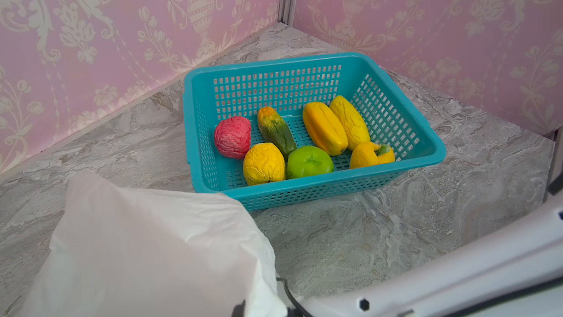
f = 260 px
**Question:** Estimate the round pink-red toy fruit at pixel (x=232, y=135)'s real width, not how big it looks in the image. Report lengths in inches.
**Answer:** 2.4 inches.

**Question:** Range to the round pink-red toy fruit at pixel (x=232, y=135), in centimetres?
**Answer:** 42.2 centimetres.

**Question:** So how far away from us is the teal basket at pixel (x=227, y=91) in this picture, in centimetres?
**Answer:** 48.1 centimetres.

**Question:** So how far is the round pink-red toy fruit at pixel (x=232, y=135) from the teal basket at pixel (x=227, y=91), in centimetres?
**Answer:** 10.5 centimetres.

